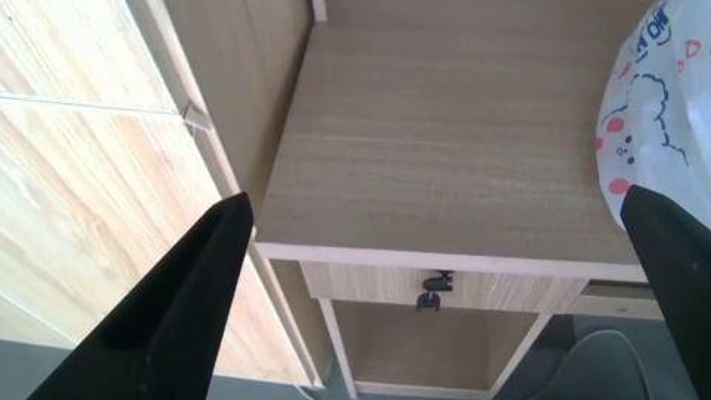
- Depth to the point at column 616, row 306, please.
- 511 mm
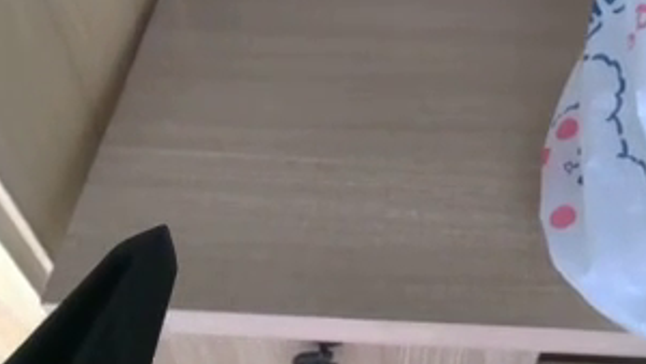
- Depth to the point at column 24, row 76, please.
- 482 mm
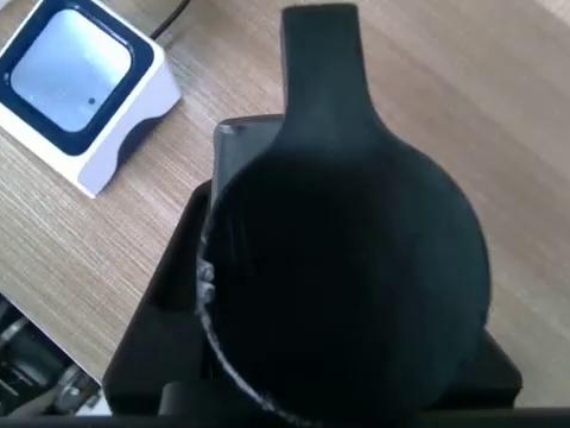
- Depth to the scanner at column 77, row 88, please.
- 236 mm
